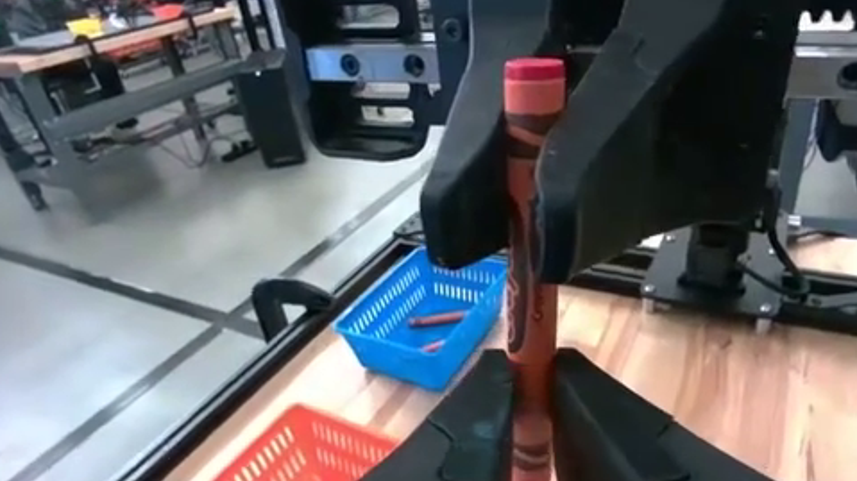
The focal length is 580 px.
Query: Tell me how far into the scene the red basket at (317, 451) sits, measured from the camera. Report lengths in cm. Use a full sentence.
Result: The z-distance from the camera to the red basket at (317, 451) is 45.1 centimeters.
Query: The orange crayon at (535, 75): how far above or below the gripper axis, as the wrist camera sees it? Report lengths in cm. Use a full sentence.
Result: In the end effector frame, the vertical misalignment between the approach axis and the orange crayon at (535, 75) is 5.4 centimeters up.
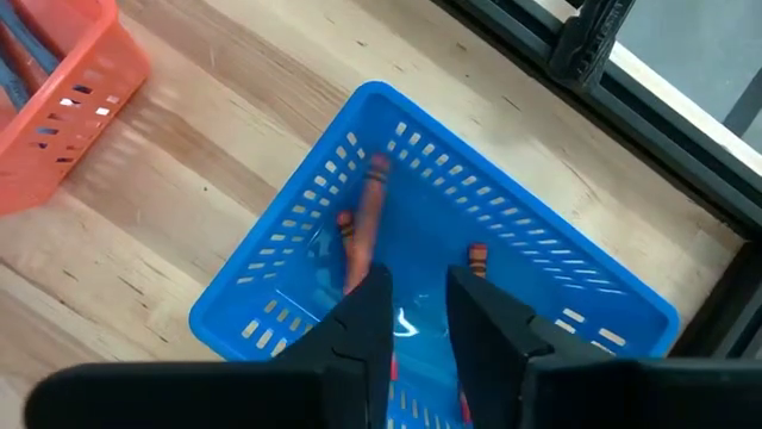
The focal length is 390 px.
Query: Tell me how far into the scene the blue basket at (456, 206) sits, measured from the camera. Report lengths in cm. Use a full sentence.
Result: The z-distance from the camera to the blue basket at (456, 206) is 19.3 centimeters.
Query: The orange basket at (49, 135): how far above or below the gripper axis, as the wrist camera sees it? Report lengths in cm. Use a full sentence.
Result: In the end effector frame, the vertical misalignment between the approach axis and the orange basket at (49, 135) is 3.2 centimeters up.
